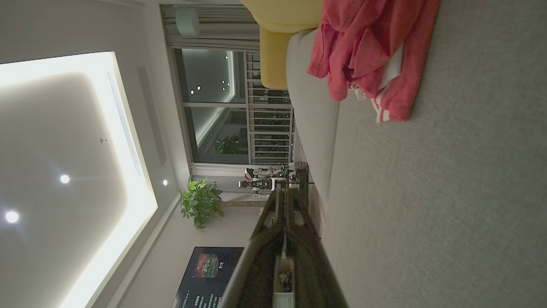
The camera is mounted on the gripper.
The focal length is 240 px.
As for the surface at [76, 250] and the surface at [147, 243], the farther away is the surface at [147, 243].
The surface at [312, 256] and the surface at [243, 93] differ in depth, and the closer of them is the surface at [312, 256].
The direct distance between the surface at [147, 243] and the surface at [243, 93] works out to 2.77m.
Relative to the camera, the surface at [476, 219] sits at a depth of 0.14m.
Measured in 3D, the distance from the surface at [113, 164] to the surface at [76, 250] is 0.94m.
